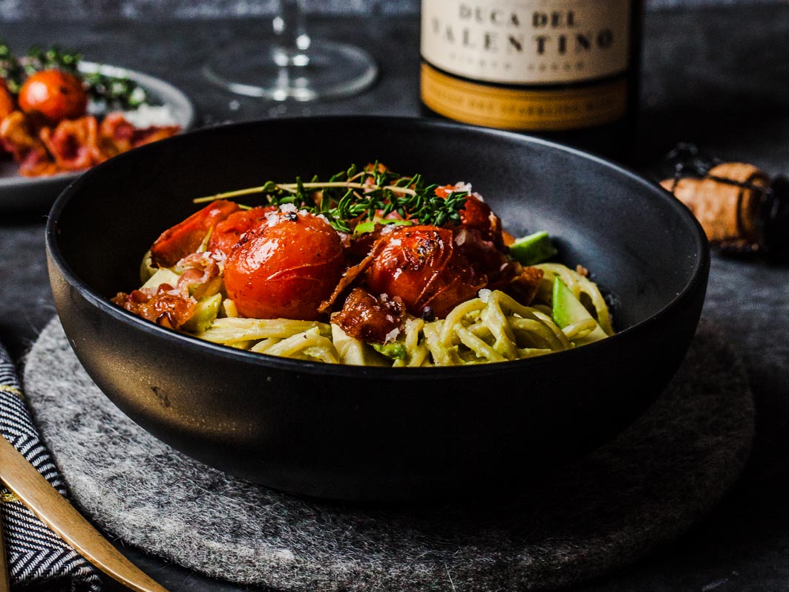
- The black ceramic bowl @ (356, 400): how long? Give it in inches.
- approx. 6.9 inches
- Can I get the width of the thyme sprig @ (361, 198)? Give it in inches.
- approx. 0.8 inches
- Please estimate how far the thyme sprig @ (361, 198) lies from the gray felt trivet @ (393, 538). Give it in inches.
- approx. 4.9 inches
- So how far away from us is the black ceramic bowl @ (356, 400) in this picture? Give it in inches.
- approx. 22.0 inches
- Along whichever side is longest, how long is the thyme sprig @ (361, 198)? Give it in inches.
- approx. 3.3 inches
